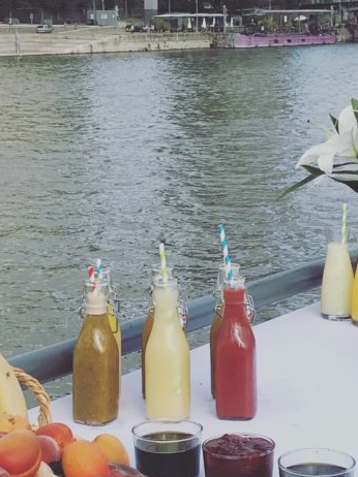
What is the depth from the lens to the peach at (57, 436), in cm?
134.9
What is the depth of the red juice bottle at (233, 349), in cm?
184.2
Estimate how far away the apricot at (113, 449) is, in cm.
142.0
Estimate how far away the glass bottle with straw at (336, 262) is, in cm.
250.2
